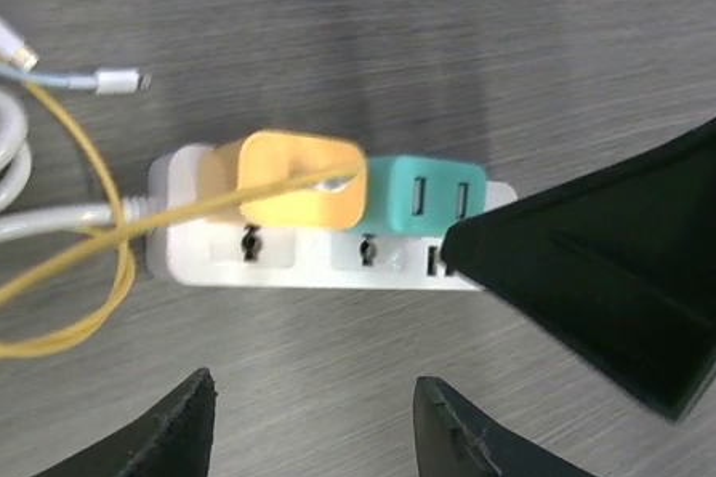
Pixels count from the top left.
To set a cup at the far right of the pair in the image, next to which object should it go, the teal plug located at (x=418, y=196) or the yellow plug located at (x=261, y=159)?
the teal plug

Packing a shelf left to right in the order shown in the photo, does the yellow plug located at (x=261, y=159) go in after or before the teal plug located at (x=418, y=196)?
before

